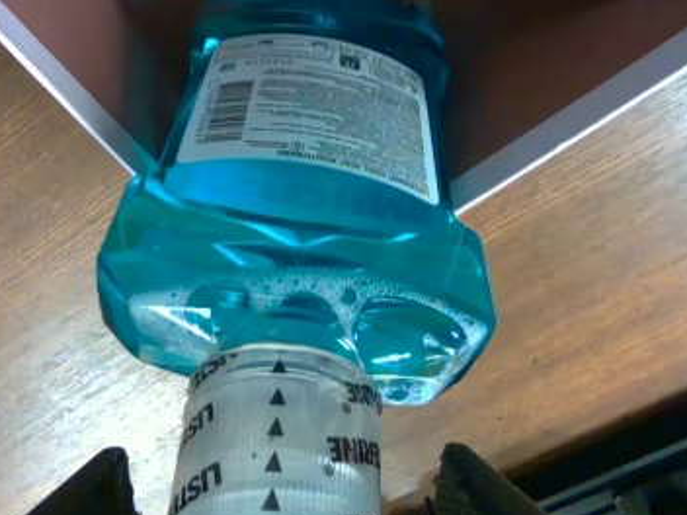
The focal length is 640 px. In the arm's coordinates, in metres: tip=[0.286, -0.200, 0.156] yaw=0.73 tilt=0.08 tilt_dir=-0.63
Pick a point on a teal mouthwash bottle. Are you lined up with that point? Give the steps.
Teal mouthwash bottle: pixel (295, 274)
Going straight down, the gripper lands at: (282, 119)
Offset right in the picture ≈ 0.002 m
Offset up in the picture ≈ 0.014 m, ignoring height (the point only appears below the landing spot because of the viewpoint)
Picture right, in the arm's axes = (cos(yaw), sin(yaw)) = (cos(0.73), sin(0.73)) = (0.745, 0.667)
Picture up, in the arm's axes = (-sin(yaw), cos(yaw)) = (-0.667, 0.745)
Move = offset right × picture right + offset up × picture up = 0.002 × (0.745, 0.667) + 0.014 × (-0.667, 0.745) = (-0.008, 0.012) m
Target = tip + move = (0.286, -0.200) + (-0.008, 0.012) = (0.278, -0.188) m
Length of the move = √((-0.008)² + 0.012²) = 0.014 m
Lined up (within 0.02 m)? 0.014 < 0.02, so yes
